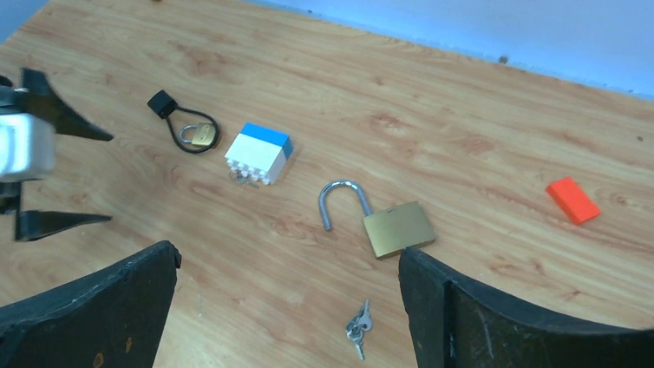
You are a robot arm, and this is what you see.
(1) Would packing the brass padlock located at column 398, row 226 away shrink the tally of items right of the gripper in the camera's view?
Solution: Yes
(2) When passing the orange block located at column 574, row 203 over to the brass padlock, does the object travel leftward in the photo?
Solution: Yes
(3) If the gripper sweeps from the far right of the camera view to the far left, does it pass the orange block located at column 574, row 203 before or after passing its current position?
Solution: Before
